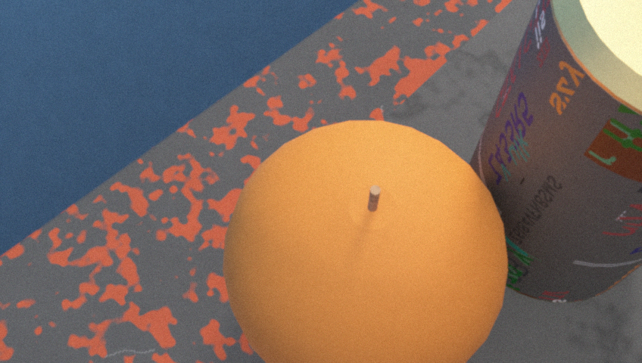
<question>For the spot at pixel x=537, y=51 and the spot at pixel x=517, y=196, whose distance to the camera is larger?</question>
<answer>spot at pixel x=517, y=196</answer>
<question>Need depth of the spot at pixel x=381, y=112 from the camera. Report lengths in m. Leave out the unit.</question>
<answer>0.275</answer>
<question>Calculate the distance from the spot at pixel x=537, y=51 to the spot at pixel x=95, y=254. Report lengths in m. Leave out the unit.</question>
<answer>0.169</answer>
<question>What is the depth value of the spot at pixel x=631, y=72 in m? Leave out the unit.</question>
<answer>0.136</answer>
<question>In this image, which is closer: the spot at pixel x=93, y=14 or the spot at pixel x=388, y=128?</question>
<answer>spot at pixel x=388, y=128</answer>
